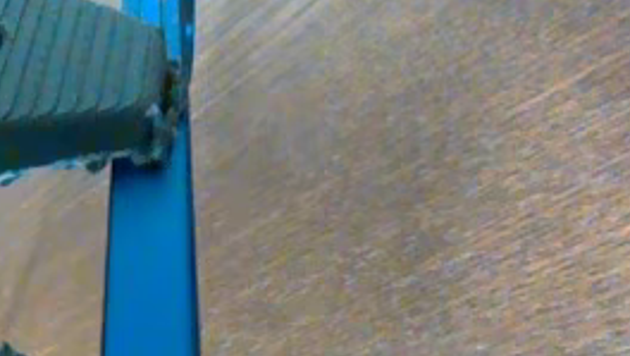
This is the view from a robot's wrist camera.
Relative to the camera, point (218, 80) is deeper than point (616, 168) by 0.11 m.
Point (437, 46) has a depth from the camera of 0.22 m.
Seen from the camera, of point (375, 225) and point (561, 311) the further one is point (375, 225).
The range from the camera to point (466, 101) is 0.21 m.
